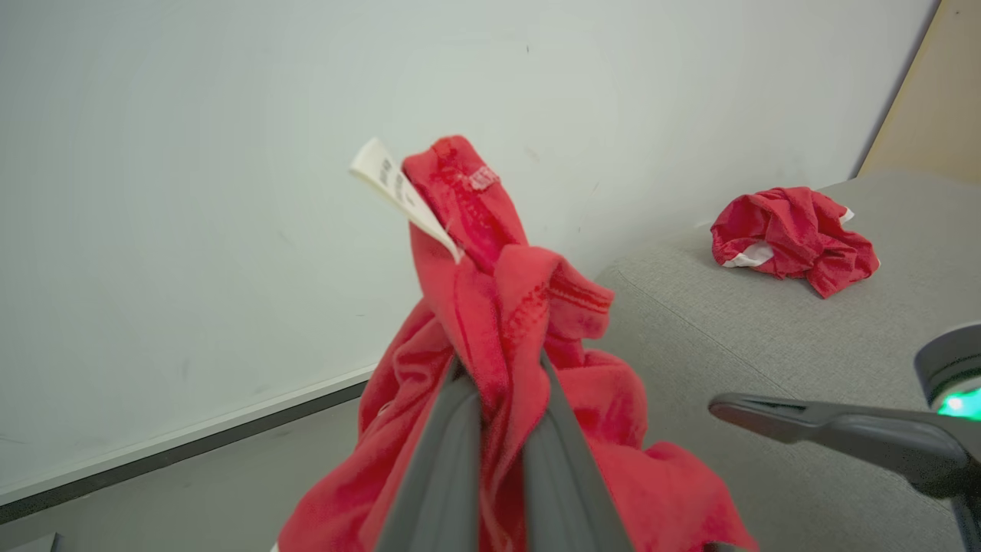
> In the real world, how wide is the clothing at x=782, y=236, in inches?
4.3 inches
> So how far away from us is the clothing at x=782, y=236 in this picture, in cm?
45.4 centimetres
